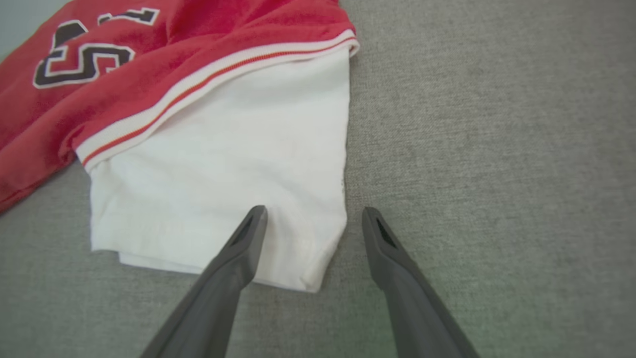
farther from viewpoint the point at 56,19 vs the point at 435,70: The point at 56,19.
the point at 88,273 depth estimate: 4.6 inches.
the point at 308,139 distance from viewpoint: 4.6 inches.
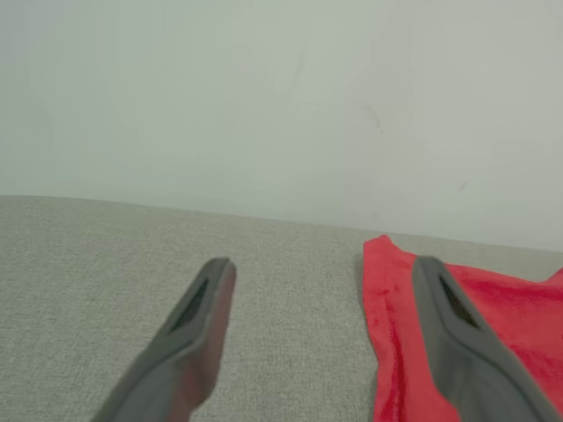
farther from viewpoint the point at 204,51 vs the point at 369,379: The point at 204,51.
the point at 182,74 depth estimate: 21.7 inches.
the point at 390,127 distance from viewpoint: 23.0 inches.
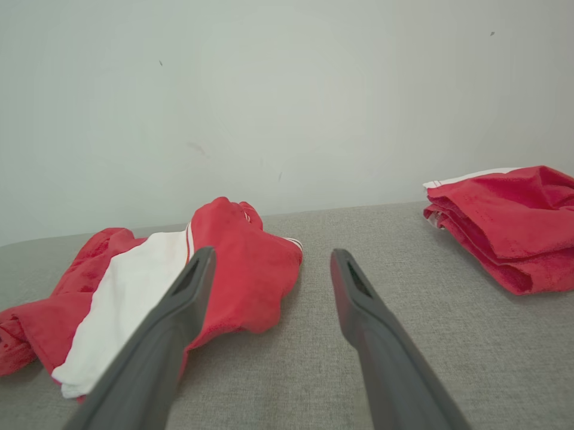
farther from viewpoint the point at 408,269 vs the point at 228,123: The point at 228,123.
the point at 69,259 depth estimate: 14.9 inches.
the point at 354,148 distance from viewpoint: 21.8 inches.
